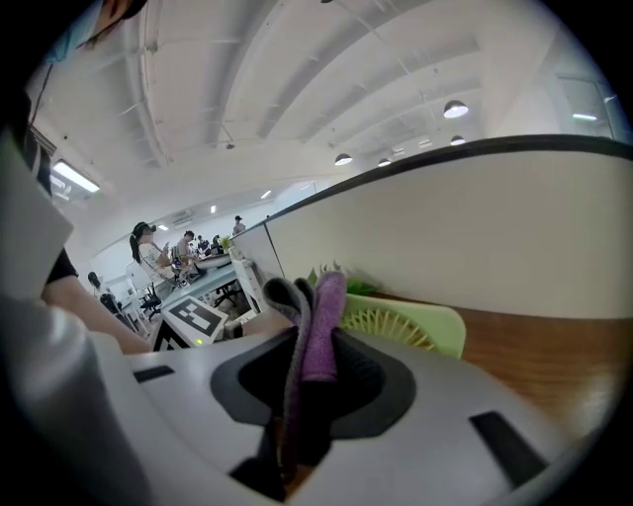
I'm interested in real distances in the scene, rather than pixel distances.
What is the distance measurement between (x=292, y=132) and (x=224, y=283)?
4.641 m

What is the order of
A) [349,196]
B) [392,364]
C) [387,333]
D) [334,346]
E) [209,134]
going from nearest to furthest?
[392,364] < [334,346] < [387,333] < [349,196] < [209,134]

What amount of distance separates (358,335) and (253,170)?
4.591 meters

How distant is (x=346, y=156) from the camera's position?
3.738 metres

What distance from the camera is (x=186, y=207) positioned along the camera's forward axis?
2.889 meters

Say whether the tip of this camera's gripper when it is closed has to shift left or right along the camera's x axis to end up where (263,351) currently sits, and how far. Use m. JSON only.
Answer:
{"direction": "left", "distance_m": 0.022}

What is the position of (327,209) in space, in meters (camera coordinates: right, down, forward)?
(0.024, -0.114, 0.371)

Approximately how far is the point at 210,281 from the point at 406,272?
1.280 meters

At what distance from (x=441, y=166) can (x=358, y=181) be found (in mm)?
158

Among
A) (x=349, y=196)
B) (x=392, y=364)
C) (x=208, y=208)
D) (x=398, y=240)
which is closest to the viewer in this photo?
(x=392, y=364)

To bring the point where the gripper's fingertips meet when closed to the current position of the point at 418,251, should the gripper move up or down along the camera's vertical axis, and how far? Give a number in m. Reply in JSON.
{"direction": "up", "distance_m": 0.056}

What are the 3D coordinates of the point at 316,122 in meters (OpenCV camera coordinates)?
(-0.047, -3.756, 3.446)

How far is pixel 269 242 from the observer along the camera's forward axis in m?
0.748

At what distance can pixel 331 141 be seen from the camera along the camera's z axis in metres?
4.463

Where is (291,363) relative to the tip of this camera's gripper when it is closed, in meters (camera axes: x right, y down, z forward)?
(-0.011, 0.019, -0.022)

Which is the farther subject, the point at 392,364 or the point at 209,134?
the point at 209,134

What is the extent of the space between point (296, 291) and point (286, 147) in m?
5.135

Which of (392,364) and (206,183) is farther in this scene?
(206,183)

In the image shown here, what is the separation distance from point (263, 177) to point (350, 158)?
8.246 feet

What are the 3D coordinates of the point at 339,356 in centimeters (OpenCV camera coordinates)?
(1.3, 6.5, 8.3)

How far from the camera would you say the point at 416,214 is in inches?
8.83

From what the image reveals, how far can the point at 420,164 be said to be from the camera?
0.189m

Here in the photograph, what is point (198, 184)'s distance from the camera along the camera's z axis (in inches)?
116.12

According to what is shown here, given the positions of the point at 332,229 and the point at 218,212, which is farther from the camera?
the point at 218,212

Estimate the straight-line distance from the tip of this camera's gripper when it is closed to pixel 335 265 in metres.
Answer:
0.253

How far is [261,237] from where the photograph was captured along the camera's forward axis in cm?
81.6

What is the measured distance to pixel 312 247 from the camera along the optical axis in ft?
1.589
